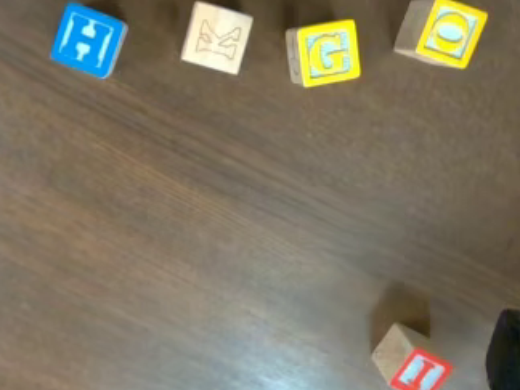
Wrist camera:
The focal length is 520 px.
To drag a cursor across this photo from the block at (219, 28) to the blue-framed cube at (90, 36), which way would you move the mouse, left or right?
left

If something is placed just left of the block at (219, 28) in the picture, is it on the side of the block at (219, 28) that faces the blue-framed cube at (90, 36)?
yes

